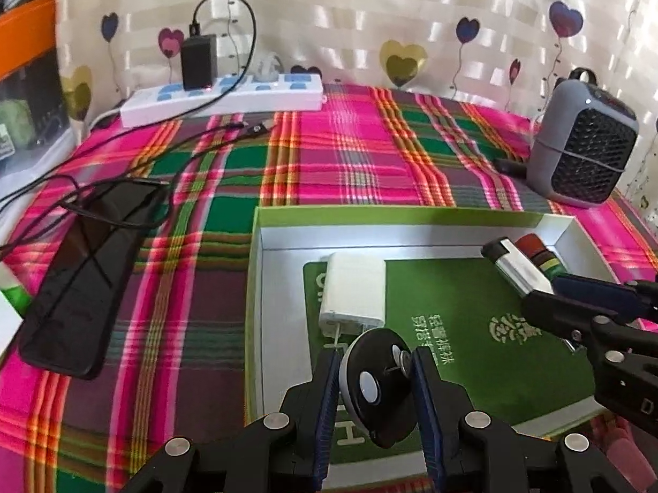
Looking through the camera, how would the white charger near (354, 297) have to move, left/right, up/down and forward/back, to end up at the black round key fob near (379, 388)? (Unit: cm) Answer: Right by 1.1 cm / down by 2.6 cm / back by 6.1 cm
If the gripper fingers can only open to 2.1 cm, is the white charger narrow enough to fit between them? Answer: No
